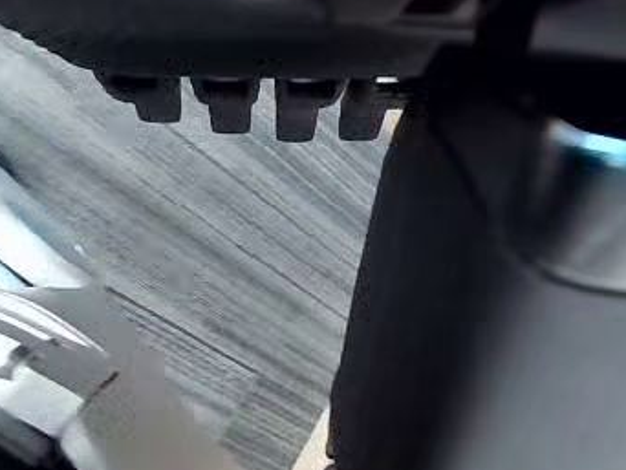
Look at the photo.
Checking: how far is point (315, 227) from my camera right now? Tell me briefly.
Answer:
Depth: 68.5 cm.
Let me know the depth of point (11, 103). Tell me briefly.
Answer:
Looks like 50.3 cm.
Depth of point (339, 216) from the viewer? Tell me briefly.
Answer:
Looks like 70.0 cm.
